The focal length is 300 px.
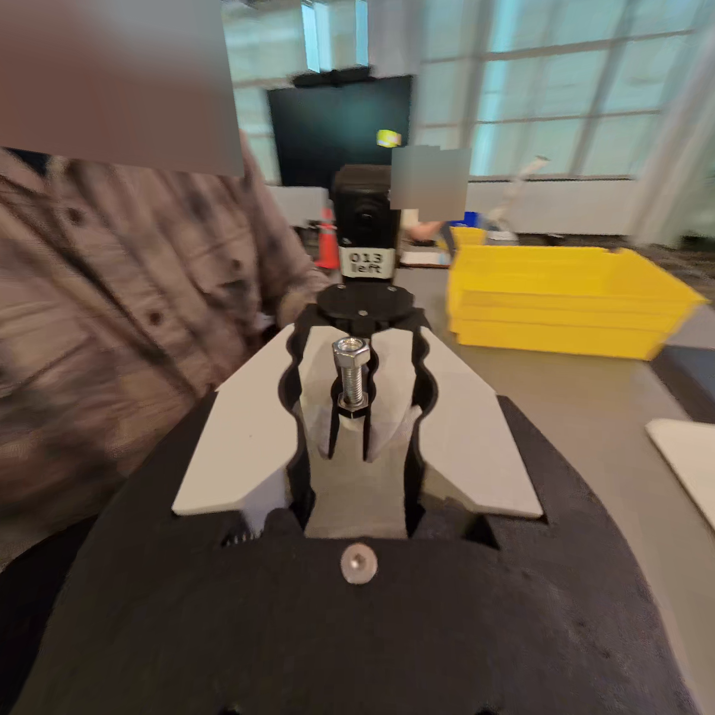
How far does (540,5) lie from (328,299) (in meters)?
5.510

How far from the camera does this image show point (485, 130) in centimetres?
419.4

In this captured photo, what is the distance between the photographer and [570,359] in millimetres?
453

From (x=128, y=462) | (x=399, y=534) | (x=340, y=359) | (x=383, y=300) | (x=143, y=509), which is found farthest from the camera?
(x=128, y=462)

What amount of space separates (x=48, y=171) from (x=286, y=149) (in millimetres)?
4161

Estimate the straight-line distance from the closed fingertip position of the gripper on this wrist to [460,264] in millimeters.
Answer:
520

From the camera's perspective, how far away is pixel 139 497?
0.063 m

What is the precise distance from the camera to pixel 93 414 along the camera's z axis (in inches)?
10.13

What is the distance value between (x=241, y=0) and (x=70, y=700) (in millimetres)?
5349

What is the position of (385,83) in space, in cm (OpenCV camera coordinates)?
(28.1, -273.4, 299.9)

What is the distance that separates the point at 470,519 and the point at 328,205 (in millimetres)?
4148

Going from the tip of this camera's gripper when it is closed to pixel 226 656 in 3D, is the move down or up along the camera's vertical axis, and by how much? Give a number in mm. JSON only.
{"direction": "down", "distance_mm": 55}

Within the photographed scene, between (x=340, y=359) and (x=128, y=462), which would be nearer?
(x=340, y=359)

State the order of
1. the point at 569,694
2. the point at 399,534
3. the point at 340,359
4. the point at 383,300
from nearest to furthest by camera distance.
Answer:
the point at 569,694 → the point at 340,359 → the point at 383,300 → the point at 399,534

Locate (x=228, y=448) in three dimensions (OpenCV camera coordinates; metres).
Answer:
(-0.032, 0.022, 0.074)

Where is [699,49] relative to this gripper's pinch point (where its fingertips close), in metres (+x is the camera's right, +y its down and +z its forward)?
(3.736, -3.351, 3.128)

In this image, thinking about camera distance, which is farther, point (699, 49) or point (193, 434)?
point (699, 49)

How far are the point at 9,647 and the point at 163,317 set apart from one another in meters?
0.256

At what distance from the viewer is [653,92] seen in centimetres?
357.3

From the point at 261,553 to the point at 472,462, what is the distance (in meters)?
0.049

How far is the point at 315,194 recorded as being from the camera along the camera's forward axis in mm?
4925

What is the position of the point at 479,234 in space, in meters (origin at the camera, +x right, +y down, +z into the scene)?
(0.836, -0.841, 2.056)

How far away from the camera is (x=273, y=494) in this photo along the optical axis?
0.067 metres

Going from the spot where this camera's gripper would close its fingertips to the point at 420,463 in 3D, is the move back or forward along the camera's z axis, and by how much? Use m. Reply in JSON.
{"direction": "back", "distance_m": 0.081}

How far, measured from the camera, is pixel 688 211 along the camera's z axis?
12.408 ft

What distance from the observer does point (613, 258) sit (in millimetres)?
537

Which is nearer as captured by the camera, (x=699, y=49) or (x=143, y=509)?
(x=143, y=509)
